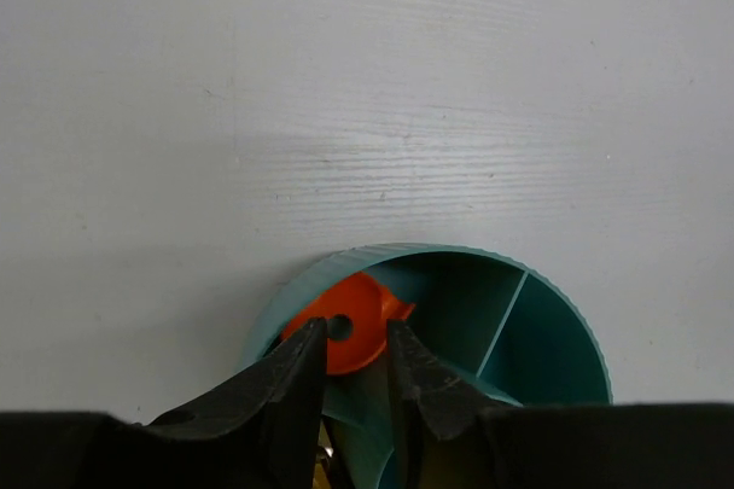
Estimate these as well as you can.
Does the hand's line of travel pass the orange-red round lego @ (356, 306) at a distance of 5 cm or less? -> yes
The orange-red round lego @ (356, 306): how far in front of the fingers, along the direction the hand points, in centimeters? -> about 3.0 cm
